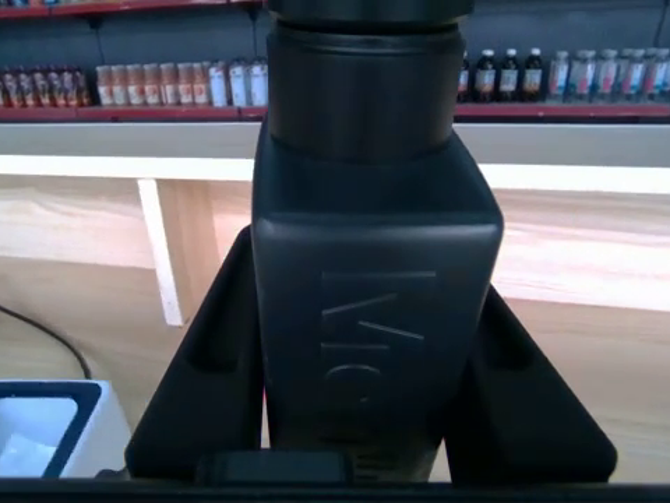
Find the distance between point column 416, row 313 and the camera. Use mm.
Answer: 71
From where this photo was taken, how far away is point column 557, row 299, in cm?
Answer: 49.2
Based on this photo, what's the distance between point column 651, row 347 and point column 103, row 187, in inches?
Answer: 22.4
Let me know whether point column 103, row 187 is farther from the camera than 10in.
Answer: yes
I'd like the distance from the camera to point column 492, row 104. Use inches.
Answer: 60.5
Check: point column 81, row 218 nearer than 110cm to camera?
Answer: yes
